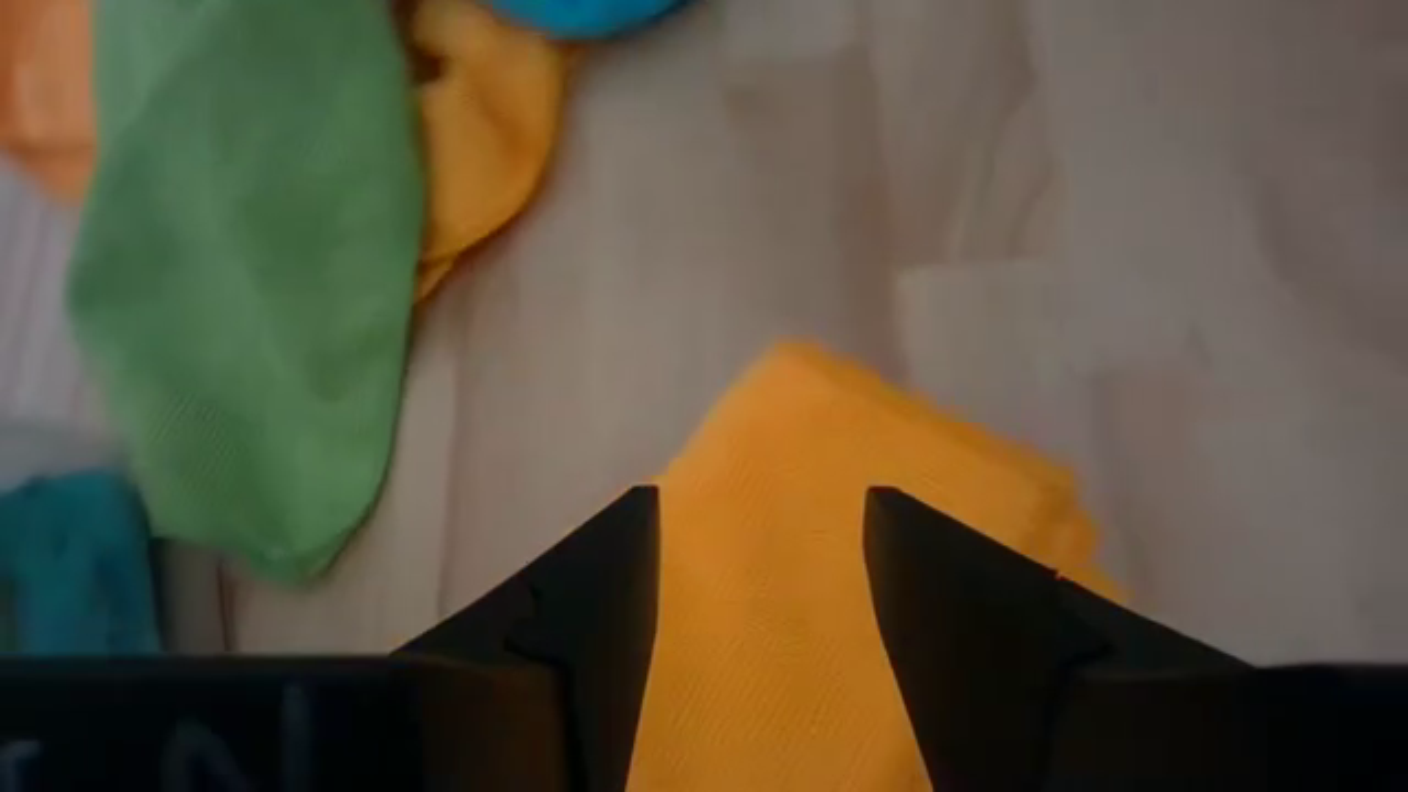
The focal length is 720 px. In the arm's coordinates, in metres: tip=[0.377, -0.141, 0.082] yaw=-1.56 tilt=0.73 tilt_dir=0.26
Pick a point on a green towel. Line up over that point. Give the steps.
Green towel: pixel (247, 251)
Going straight down, the gripper lands at: (819, 583)
Gap right in the picture ≈ -0.164 m
Gap up in the picture ≈ 0.099 m
Picture right, in the arm's axes = (cos(yaw), sin(yaw)) = (cos(-1.56), sin(-1.56)) = (0.011, -1.000)
Picture up, in the arm's axes = (-sin(yaw), cos(yaw)) = (1.000, 0.011)
Move = gap right · picture right + gap up · picture up = -0.164 · (0.011, -1.000) + 0.099 · (1.000, 0.011) = (0.097, 0.165) m
Target = tip + move = (0.377, -0.141) + (0.097, 0.165) = (0.474, 0.024) m
Length of the move = √(0.097² + 0.165²) = 0.191 m
Lined up before moving (within 0.02 m)? 0.191 ≥ 0.02, so no
